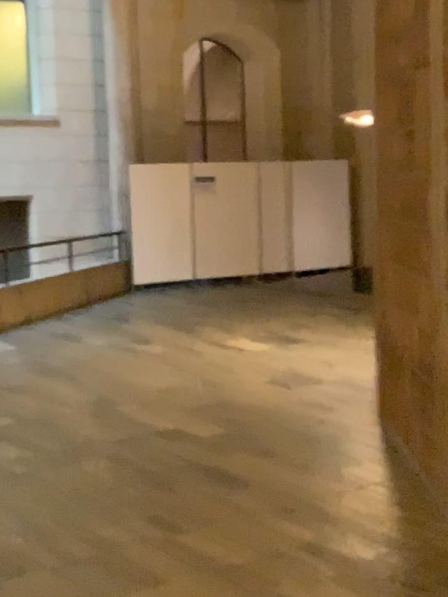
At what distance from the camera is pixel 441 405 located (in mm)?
4518

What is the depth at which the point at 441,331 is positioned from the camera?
4.49 meters

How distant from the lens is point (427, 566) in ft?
13.0

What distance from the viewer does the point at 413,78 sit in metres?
4.57

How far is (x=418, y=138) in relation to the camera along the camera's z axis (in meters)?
4.61

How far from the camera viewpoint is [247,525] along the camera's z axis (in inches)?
176

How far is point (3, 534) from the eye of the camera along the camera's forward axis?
445cm

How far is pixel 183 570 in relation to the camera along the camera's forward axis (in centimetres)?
398
